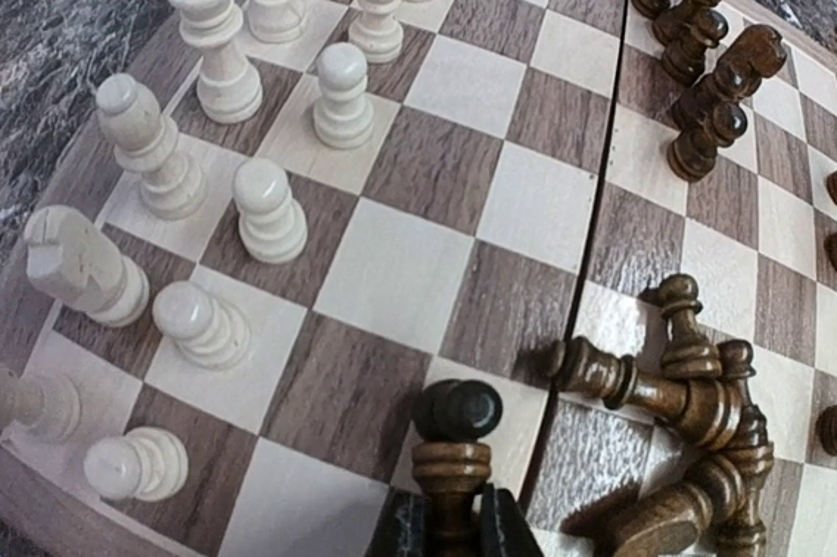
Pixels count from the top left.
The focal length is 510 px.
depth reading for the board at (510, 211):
0.128 m
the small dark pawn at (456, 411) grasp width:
0.012 m
